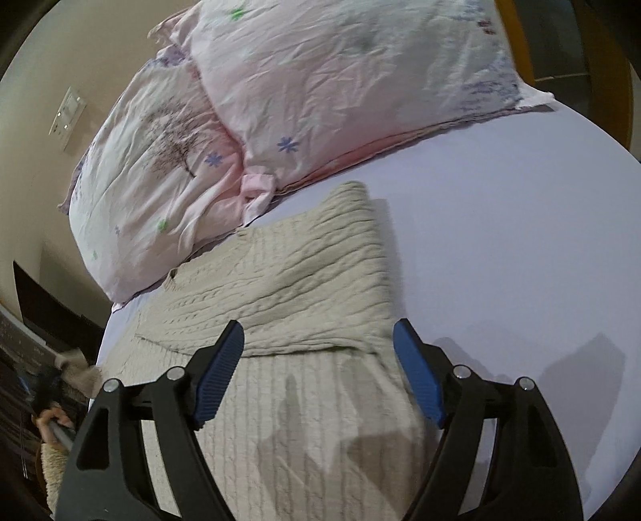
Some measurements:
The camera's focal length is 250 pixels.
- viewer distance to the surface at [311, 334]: 17.0 cm
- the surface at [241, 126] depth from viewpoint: 28.2 cm
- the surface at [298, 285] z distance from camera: 19.5 cm
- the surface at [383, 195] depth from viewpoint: 25.3 cm
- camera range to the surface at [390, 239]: 21.7 cm
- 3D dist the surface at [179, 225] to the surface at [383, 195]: 31.0 cm
